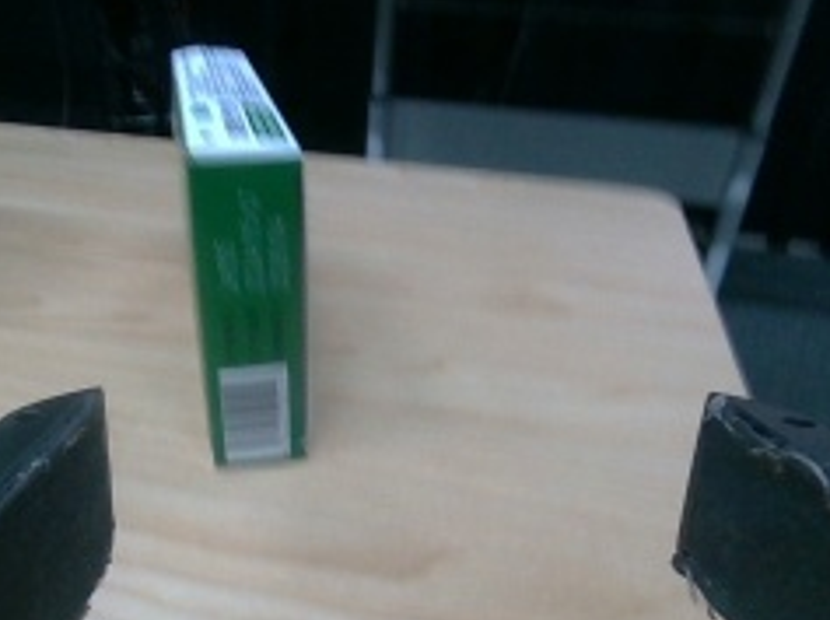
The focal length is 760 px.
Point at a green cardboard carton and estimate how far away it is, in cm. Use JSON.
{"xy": [246, 260], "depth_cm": 19.1}
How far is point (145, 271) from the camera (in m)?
0.342
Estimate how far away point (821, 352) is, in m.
1.647
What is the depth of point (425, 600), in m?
0.186
